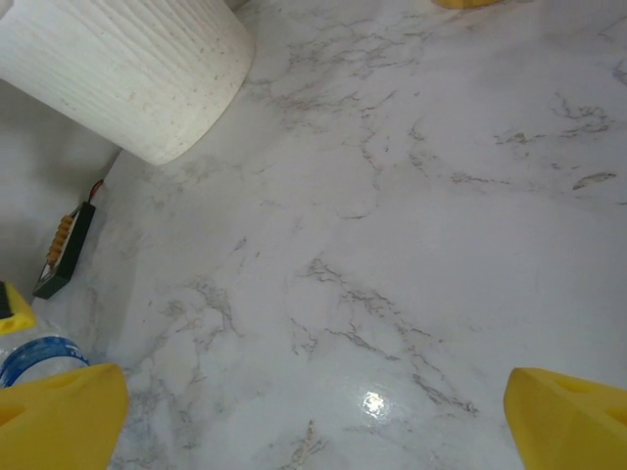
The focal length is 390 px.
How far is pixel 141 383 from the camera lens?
0.295m

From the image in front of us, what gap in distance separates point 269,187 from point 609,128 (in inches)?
8.62

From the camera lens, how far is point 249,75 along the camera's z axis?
453mm

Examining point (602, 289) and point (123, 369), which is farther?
point (123, 369)

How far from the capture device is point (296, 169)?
11.75 inches

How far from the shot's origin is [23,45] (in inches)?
13.48

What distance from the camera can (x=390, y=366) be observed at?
17.6cm

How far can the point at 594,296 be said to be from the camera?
0.456 ft

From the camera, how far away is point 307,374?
203mm

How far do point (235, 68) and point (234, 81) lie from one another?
0.016 m

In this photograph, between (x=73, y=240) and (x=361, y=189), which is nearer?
(x=361, y=189)

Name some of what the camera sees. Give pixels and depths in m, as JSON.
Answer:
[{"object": "counter", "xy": [411, 225], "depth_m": 0.205}, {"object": "bin", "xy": [128, 69], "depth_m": 0.380}]

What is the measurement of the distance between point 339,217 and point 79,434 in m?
0.185

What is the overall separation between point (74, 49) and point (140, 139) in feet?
0.375

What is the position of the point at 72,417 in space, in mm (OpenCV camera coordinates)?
(-47, 35, 75)

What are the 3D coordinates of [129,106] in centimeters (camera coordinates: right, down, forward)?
(-19.5, -14.1, 40.8)

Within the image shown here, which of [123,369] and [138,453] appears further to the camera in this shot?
[123,369]

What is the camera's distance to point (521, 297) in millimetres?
154
